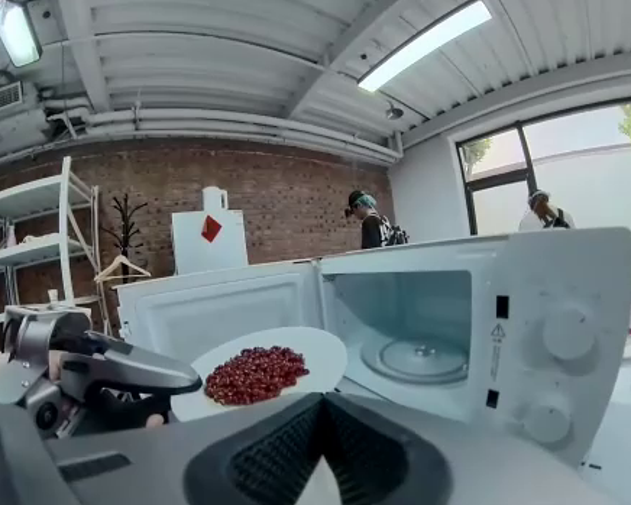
What distance separates the beans from the camera in centimeters? 16.1 centimeters
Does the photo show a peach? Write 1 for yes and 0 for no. 0
How far back from the lens is the spot at (181, 161) in centimeters? 198.1 centimeters
